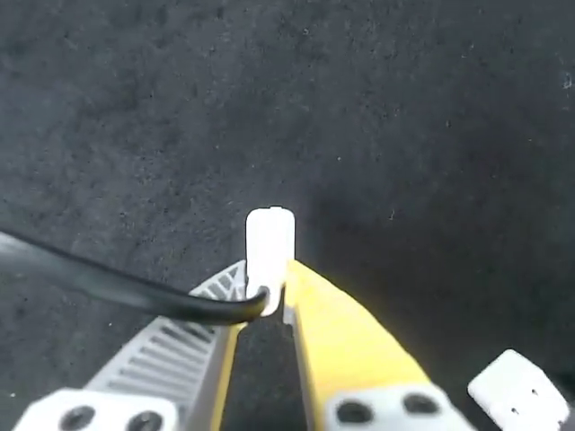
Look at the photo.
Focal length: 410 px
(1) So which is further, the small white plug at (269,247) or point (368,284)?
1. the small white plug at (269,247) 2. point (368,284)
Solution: 2
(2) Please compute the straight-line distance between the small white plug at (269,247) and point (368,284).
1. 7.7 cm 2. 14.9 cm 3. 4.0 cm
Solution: 1
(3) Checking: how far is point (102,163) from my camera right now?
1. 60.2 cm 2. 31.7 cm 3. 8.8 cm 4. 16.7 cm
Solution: 4
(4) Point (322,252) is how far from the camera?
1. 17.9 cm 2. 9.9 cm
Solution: 1
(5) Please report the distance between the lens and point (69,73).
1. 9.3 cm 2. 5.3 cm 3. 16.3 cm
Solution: 3
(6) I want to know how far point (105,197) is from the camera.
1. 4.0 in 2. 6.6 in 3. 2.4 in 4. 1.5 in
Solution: 2
